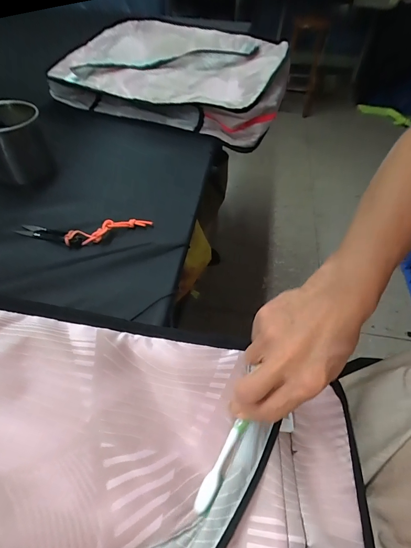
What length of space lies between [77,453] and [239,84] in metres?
0.742

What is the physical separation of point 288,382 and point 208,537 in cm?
13.0

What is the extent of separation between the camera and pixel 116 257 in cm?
41.8

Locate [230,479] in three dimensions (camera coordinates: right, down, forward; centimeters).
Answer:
(2.1, 16.6, 24.6)

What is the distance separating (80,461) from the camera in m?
0.241

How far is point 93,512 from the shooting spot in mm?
223

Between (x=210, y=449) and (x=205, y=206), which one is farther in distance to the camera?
(x=205, y=206)

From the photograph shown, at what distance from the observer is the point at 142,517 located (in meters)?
0.234

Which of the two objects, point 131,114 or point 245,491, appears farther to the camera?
point 131,114

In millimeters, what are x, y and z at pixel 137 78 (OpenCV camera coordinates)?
(-149, -427, 681)

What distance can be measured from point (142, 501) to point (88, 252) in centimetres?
29.6

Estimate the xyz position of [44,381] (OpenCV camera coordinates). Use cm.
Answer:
(-13.0, 8.7, 24.9)

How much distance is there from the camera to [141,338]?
0.942ft

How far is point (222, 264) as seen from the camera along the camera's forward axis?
1.299 m

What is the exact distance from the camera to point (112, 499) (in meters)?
0.233

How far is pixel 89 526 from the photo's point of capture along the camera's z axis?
0.217 m

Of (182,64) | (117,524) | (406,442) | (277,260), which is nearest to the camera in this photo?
(117,524)

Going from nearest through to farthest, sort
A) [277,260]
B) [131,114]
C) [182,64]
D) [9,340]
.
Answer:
1. [9,340]
2. [131,114]
3. [182,64]
4. [277,260]

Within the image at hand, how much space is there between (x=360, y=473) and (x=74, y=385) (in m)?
0.275

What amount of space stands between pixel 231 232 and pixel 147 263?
40.75 inches

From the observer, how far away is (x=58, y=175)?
553mm

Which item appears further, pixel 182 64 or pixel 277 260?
pixel 277 260

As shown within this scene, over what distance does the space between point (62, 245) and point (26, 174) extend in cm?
17.6
